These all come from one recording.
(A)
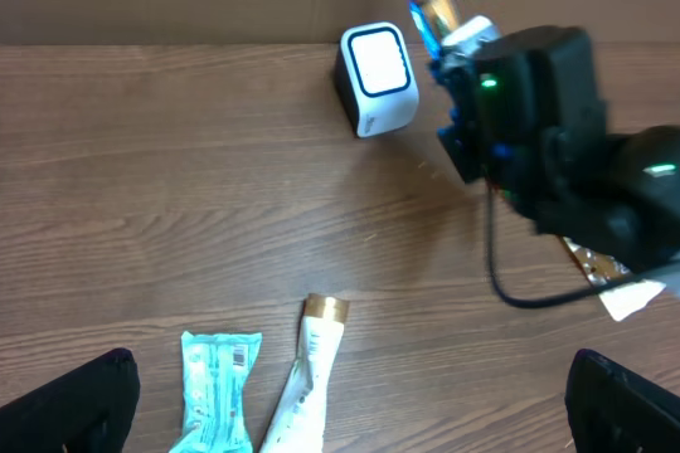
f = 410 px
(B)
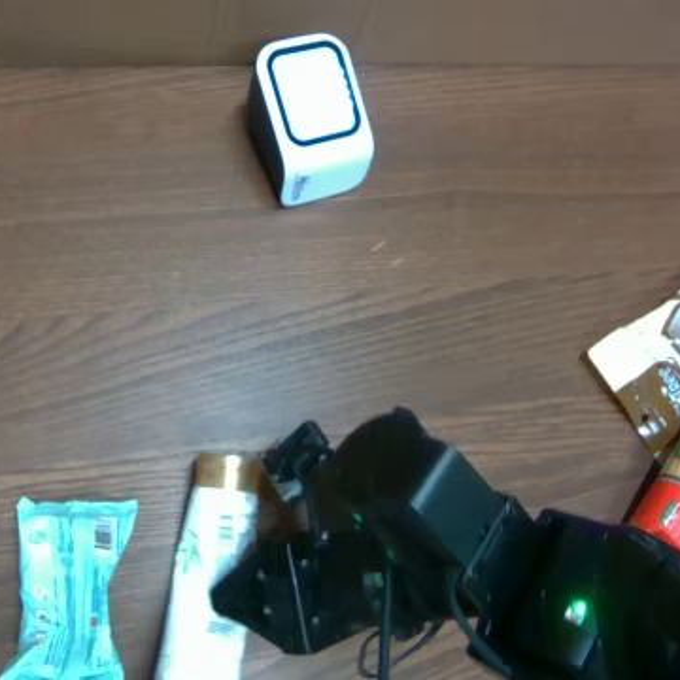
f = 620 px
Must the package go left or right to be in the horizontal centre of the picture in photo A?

right

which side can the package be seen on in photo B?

right

